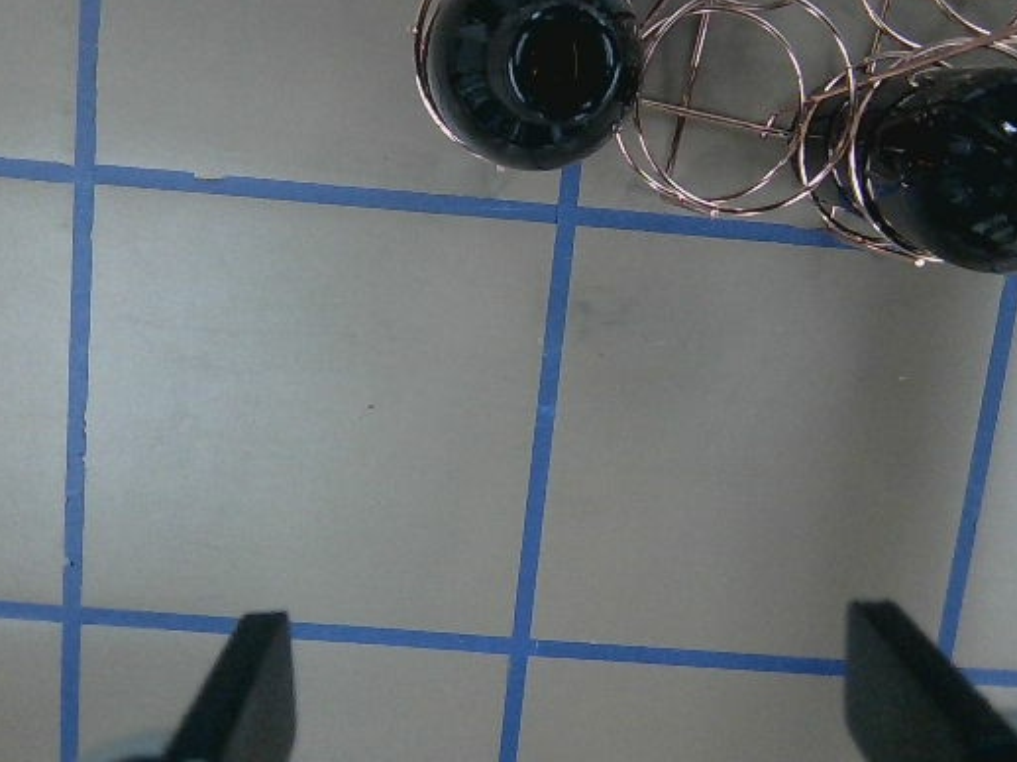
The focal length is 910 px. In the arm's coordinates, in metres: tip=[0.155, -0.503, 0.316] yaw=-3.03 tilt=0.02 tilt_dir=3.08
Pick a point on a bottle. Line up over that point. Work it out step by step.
Bottle: at (533, 65)
Where the gripper would land: (510, 345)
Error right in the picture ≈ -0.001 m
Error up in the picture ≈ 0.105 m
Picture right, in the arm's axes = (cos(yaw), sin(yaw)) = (cos(-3.03), sin(-3.03)) = (-0.994, -0.111)
Picture up, in the arm's axes = (-sin(yaw), cos(yaw)) = (0.111, -0.994)
Move = error right · picture right + error up · picture up = -0.001 · (-0.994, -0.111) + 0.105 · (0.111, -0.994) = (0.013, -0.104) m
Goal = tip + move = (0.155, -0.503) + (0.013, -0.104) = (0.168, -0.607) m
Distance to move = √(0.013² + (-0.104)²) = 0.105 m
Lined up before moving (within 0.02 m)? 0.105 ≥ 0.02, so no
